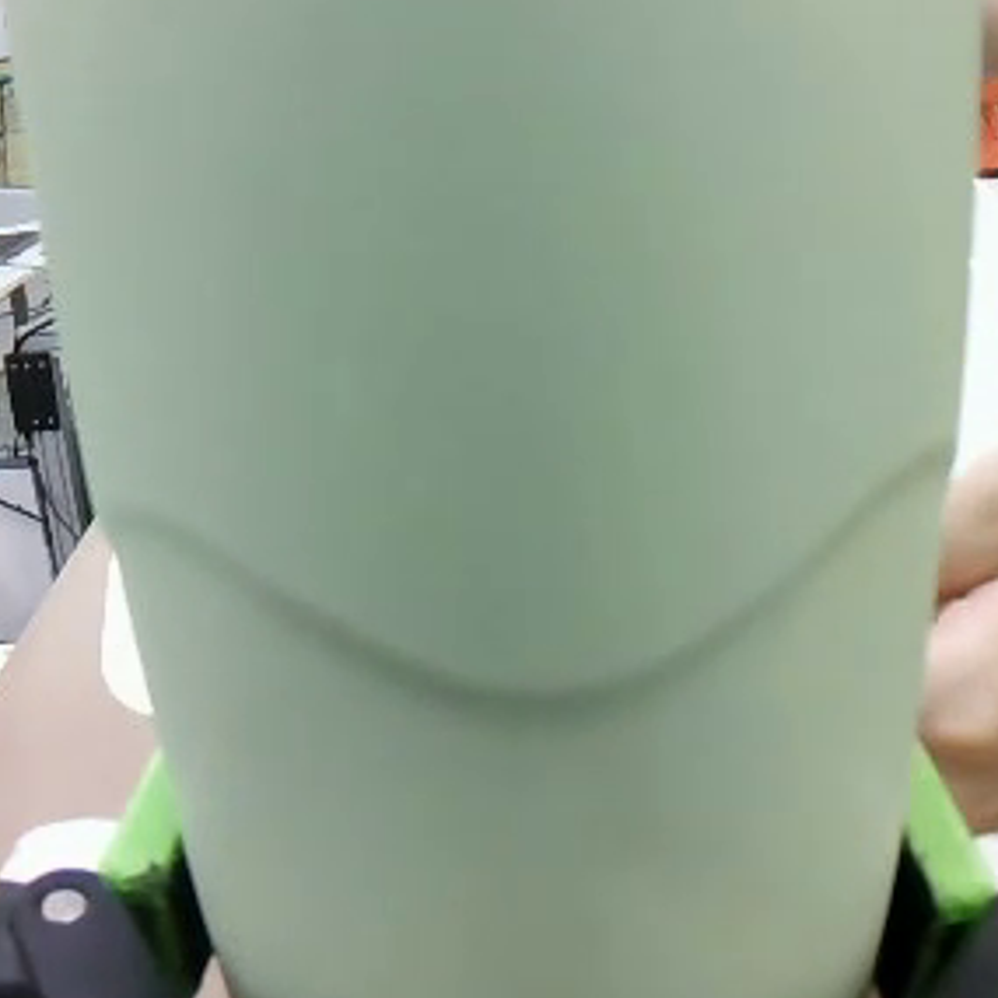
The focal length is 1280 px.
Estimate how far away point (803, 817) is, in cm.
7.9
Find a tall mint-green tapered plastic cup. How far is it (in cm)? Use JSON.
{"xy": [506, 183], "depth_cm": 6.2}
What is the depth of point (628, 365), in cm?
6.5
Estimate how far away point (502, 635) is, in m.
0.07
